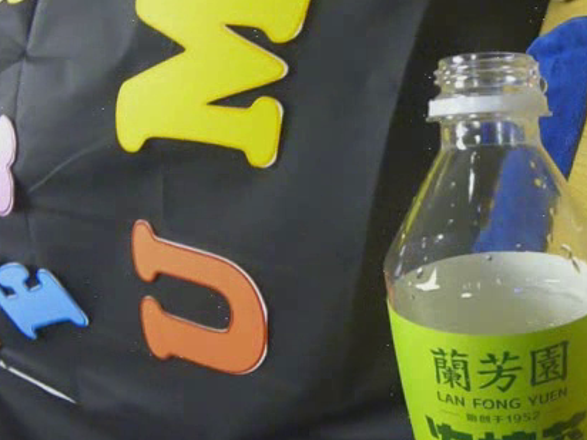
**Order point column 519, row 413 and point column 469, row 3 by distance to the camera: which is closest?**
Point column 519, row 413.

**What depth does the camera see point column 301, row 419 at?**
817 mm.

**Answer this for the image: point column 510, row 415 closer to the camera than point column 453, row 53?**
Yes.

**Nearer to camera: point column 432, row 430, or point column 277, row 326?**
Point column 432, row 430.

